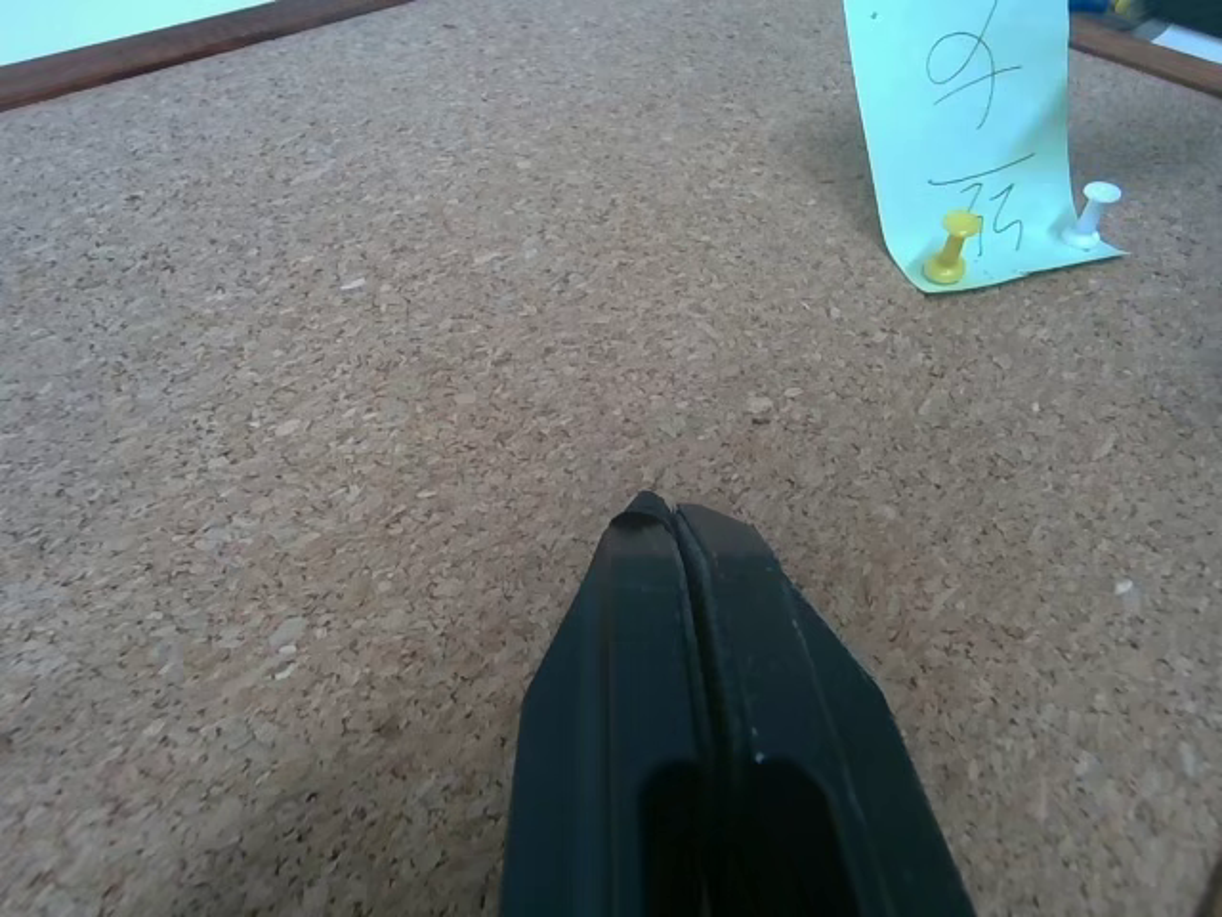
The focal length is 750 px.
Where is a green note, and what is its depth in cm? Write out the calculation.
Pixel: (965, 117)
Opposite edges: (868, 152), (1067, 116)
Apparent span = sqrt((1067 - 868)^2 + (152 - 116)^2) = 202 px
Physical span ≈ 4.3 cm
Distance = focal length * physical span / apparent span = 750 * 4.3 / 202 = 16.0 cm
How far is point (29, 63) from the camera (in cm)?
18.0
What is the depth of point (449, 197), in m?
0.157
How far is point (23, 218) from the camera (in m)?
0.146
